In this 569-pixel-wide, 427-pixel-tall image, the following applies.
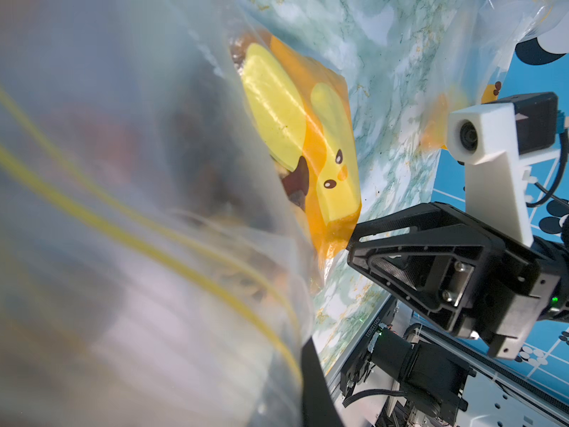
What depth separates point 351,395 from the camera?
415 mm

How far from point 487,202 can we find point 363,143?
0.115 m

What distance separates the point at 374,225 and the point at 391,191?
17.3 cm

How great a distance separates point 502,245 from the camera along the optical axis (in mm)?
145

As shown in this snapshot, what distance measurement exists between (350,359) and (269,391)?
1.332ft

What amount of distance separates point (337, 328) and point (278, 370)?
297mm

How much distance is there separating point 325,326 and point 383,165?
20.1cm

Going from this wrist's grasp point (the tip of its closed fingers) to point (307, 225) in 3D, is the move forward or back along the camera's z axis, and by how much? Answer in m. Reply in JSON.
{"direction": "forward", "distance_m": 0.047}

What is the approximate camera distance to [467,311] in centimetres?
15.7

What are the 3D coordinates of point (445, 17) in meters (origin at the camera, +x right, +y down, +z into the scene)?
(0.216, -0.246, 0.304)

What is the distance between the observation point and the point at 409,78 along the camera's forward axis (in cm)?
27.9

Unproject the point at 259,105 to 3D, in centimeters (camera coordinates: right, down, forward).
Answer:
(-1.1, -4.4, 10.3)

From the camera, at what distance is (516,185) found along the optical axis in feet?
0.467

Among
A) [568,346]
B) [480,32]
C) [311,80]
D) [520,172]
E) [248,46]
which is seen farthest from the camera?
[568,346]

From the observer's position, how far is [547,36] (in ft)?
1.245

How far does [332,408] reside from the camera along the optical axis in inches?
2.39

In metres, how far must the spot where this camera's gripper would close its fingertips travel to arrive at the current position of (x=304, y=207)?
0.064

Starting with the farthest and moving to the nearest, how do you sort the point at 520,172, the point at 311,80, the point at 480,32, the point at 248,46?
1. the point at 480,32
2. the point at 520,172
3. the point at 311,80
4. the point at 248,46

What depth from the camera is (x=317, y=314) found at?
27.6 cm

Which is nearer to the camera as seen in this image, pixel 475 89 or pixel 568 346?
pixel 475 89

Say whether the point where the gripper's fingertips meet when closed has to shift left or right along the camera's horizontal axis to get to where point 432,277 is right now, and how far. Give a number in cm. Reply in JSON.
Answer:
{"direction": "right", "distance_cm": 9.8}

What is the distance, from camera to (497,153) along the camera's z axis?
140 millimetres

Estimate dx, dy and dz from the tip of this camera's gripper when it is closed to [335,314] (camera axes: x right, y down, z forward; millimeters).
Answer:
(64, 76, 217)

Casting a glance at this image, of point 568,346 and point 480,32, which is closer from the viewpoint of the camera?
point 480,32

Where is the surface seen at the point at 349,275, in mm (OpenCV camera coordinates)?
(86, 75, 316)

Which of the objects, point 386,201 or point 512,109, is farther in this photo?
point 386,201
